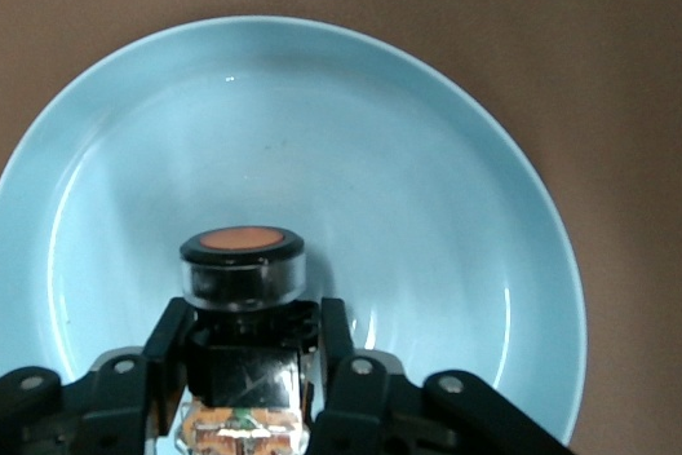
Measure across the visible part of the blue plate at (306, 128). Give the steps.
Actual size ≈ 17.3 cm
Opposite edges: (0, 181), (570, 246)
Size in pixels = sqrt((570 - 0)^2 + (246 - 181)^2) = 574 px
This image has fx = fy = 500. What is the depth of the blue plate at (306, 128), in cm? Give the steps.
Depth = focal length * actual size / size in pixels = 500 * 17.3 / 574 = 15.1 cm
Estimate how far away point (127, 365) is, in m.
0.12
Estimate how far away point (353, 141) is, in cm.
15.5
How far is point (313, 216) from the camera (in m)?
0.16
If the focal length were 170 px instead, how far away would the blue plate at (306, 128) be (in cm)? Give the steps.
Depth = focal length * actual size / size in pixels = 170 * 17.3 / 574 = 5.1 cm
